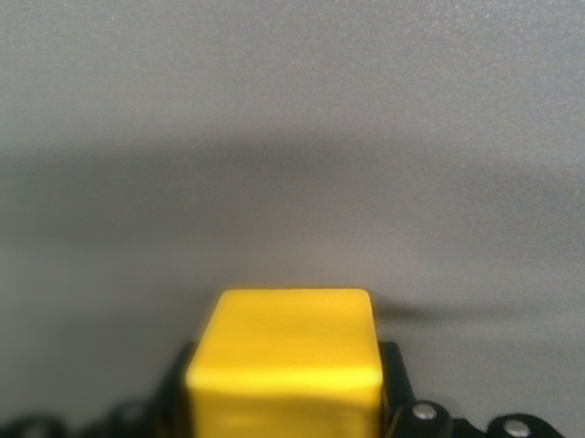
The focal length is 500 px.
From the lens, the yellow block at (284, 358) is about 0.13 m away.
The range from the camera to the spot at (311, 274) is 0.17 m.
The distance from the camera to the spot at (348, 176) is 0.16 m.
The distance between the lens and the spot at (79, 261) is 0.17 m.
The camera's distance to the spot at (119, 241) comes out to 0.17 m.
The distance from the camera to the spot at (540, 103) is 0.15 m.
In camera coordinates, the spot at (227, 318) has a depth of 0.15 m.
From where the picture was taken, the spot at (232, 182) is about 0.16 m away.
